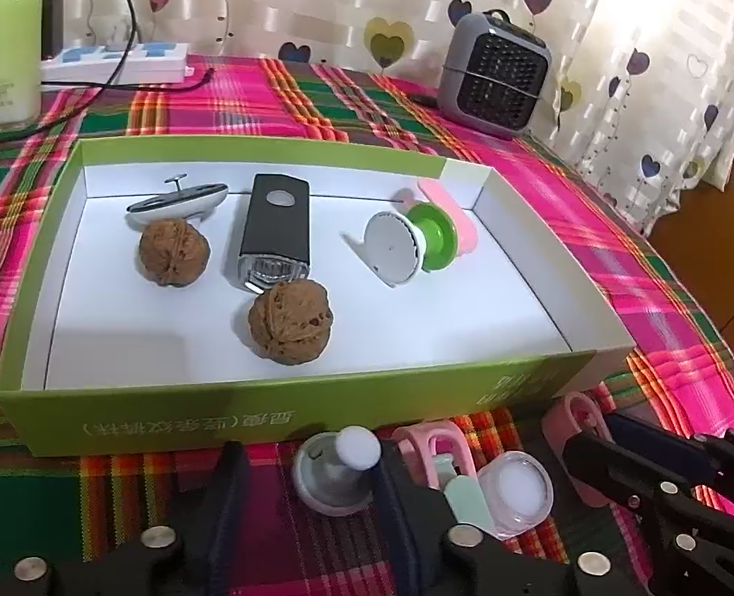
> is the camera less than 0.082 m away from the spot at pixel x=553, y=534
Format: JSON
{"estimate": false}
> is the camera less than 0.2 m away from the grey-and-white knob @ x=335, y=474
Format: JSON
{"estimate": true}
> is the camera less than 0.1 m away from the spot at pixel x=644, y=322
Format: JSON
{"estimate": false}
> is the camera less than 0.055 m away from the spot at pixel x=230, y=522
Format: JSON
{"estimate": false}
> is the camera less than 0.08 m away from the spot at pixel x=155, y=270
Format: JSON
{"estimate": false}
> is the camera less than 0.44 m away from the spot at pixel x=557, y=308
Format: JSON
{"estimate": true}
